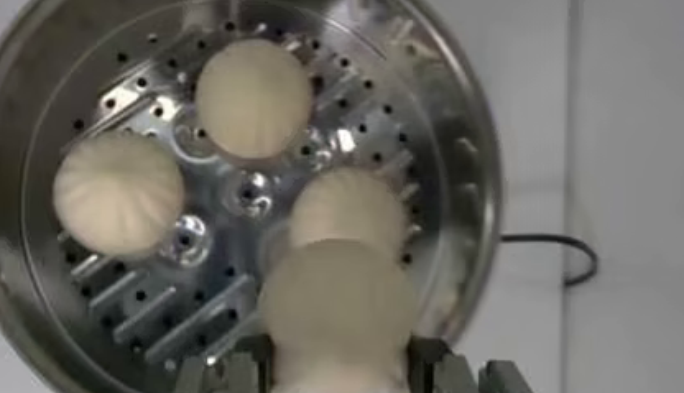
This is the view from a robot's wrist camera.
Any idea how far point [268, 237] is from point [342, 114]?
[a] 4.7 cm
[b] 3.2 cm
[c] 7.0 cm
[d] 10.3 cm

d

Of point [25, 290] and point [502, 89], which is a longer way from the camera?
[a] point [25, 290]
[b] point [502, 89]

b

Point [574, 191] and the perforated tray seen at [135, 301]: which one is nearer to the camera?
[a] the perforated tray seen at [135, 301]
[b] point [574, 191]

a

